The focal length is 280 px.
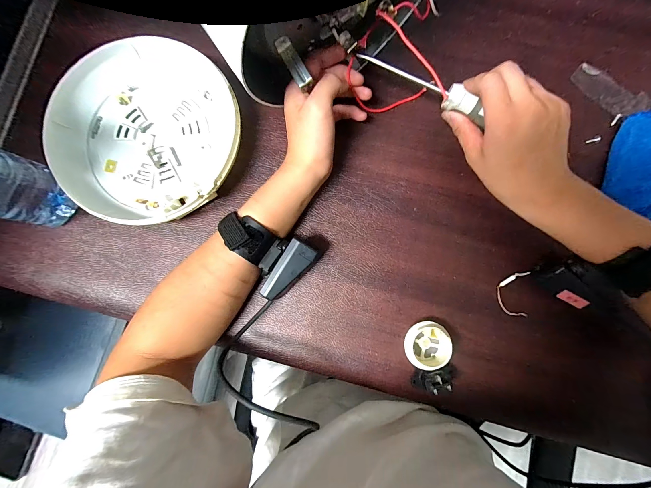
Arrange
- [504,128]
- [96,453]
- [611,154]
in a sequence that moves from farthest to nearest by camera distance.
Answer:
[611,154] > [504,128] > [96,453]

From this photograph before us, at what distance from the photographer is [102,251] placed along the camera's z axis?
32.2cm

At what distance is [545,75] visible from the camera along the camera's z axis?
1.093ft

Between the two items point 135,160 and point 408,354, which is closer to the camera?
point 408,354

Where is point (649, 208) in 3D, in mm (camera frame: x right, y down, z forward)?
(353, -39, 301)

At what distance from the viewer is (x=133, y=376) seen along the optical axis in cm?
22.0

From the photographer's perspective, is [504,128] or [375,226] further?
[375,226]

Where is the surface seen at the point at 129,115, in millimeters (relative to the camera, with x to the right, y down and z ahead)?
(-233, -152, 328)

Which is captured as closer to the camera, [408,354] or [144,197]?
[408,354]

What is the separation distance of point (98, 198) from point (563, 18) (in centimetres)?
58.8

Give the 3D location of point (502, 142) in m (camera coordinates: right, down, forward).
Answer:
(0.149, -0.086, 0.234)

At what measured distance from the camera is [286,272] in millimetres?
277

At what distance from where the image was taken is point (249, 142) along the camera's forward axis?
333 mm

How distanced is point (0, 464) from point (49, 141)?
2.389 feet

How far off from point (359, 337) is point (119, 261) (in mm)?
289

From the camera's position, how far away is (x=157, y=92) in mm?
332

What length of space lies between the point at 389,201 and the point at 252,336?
0.714 feet

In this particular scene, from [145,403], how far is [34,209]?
10.58 inches

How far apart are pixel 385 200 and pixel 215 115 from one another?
0.225m

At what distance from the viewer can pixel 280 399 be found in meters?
0.414

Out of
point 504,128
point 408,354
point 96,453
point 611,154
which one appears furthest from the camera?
point 611,154

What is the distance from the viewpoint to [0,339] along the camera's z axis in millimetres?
468

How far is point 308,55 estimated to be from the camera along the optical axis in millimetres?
272
